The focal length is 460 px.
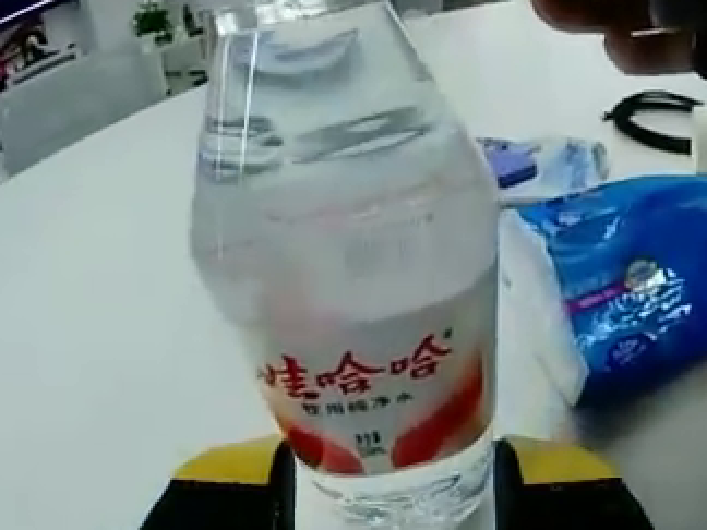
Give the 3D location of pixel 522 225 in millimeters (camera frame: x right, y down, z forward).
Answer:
(69, -16, 181)

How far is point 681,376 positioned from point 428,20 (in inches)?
45.66

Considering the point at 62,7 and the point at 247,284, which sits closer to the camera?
the point at 247,284

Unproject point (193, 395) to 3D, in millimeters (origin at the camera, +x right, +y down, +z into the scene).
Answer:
(-81, 66, 216)

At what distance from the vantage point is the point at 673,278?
160 millimetres

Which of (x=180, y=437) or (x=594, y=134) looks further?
(x=594, y=134)

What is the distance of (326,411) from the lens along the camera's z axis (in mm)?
83

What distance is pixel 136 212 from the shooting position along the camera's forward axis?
0.41 meters

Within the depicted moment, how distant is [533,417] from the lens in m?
0.17

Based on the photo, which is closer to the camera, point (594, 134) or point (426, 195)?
point (426, 195)

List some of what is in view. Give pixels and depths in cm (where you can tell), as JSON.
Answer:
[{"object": "clear water bottle", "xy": [352, 265]}, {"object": "white round table", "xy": [42, 332], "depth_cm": 28.2}, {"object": "blue packet", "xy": [666, 275], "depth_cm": 16.1}, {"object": "black cable", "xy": [655, 110]}, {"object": "small pale packet", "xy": [537, 160], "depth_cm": 31.3}]

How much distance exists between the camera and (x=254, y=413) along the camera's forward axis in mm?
201

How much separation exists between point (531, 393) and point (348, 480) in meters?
0.11

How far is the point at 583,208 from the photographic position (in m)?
0.18

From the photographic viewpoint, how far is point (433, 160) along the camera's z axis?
6.4 centimetres

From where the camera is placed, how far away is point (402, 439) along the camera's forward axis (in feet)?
0.29

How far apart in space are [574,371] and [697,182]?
108mm

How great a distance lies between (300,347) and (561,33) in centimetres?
90.9
